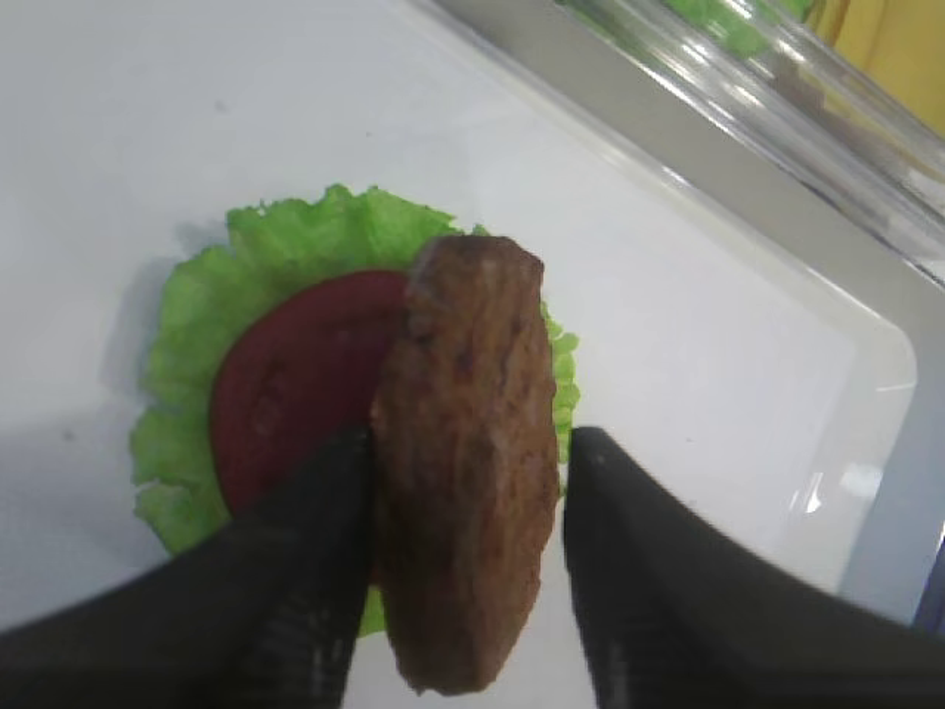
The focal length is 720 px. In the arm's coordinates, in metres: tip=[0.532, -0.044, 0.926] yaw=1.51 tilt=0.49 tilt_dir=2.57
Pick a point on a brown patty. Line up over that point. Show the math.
Brown patty: pixel (464, 480)
Spot straight below the gripper: (474, 480)
Gap right in the picture ≈ -0.005 m
Gap up in the picture ≈ 0.002 m
Picture right, in the arm's axes = (cos(yaw), sin(yaw)) = (cos(1.51), sin(1.51)) = (0.061, 0.998)
Picture up, in the arm's axes = (-sin(yaw), cos(yaw)) = (-0.998, 0.061)
Move = gap right × picture right + gap up × picture up = -0.005 × (0.061, 0.998) + 0.002 × (-0.998, 0.061) = (-0.002, -0.005) m
Target = tip + move = (0.532, -0.044) + (-0.002, -0.005) = (0.530, -0.049) m
Distance to move = √((-0.002)² + (-0.005)²) = 0.005 m
Already lined up (within 0.02 m)? 0.005 < 0.02, so yes
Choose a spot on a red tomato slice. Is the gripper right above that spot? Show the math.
Red tomato slice: pixel (287, 393)
Spot straight below the gripper: (474, 480)
Gap right in the picture ≈ -0.031 m
Gap up in the picture ≈ 0.012 m
Picture right, in the arm's axes = (cos(yaw), sin(yaw)) = (cos(1.51), sin(1.51)) = (0.061, 0.998)
Picture up, in the arm's axes = (-sin(yaw), cos(yaw)) = (-0.998, 0.061)
Move = gap right × picture right + gap up × picture up = -0.031 × (0.061, 0.998) + 0.012 × (-0.998, 0.061) = (-0.014, -0.030) m
Target = tip + move = (0.532, -0.044) + (-0.014, -0.030) = (0.518, -0.074) m
Distance to move = √((-0.014)² + (-0.030)²) = 0.033 m
Lined up (within 0.02 m)? 0.033 ≥ 0.02, so no
